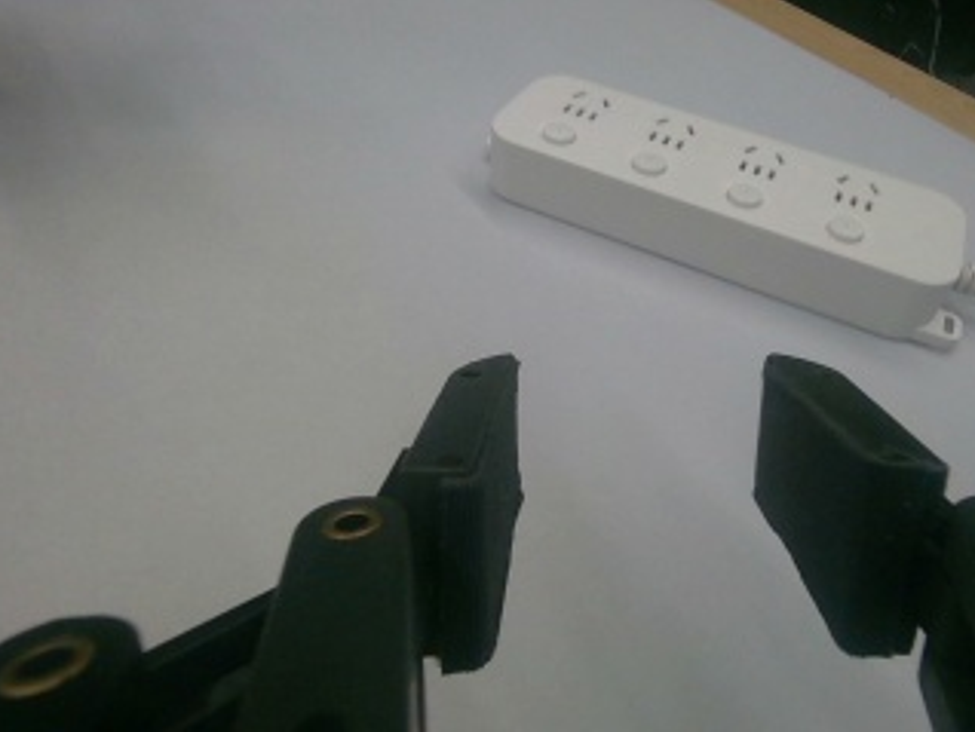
**Question:** If one arm comes in from the left edge of the photo and another from the right, which arm is farther from the round button located at (746, 197), right or left?
**Answer:** Left

**Question:** Compared with the left side of the image, does the right side show more or less of the power strip?
**Answer:** More

**Question:** If the image were mistakenly rotated a full 360 degrees, which side of centre would the power strip land on, right or left?
**Answer:** Right

